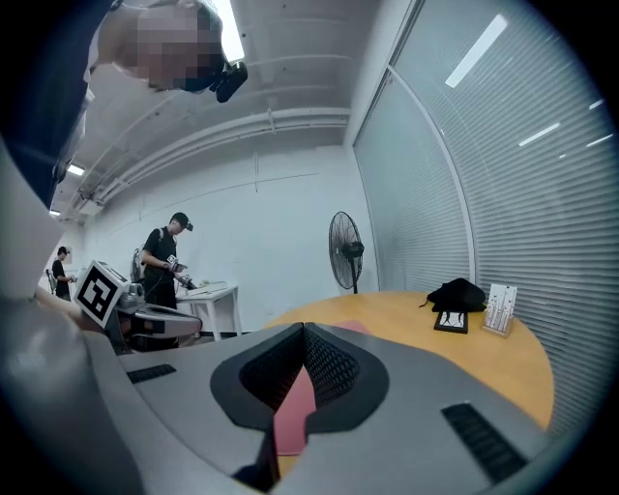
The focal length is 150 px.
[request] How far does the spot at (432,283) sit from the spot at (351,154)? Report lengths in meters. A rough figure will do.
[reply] 1.7 meters
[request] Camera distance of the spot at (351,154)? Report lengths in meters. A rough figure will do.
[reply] 1.6 meters
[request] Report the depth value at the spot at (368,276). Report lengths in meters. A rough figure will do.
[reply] 1.6 meters
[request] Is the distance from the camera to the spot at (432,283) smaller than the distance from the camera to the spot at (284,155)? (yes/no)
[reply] yes
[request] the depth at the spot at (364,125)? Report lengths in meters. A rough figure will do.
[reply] 1.2 meters
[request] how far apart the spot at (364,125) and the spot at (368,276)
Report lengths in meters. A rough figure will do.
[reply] 1.7 meters
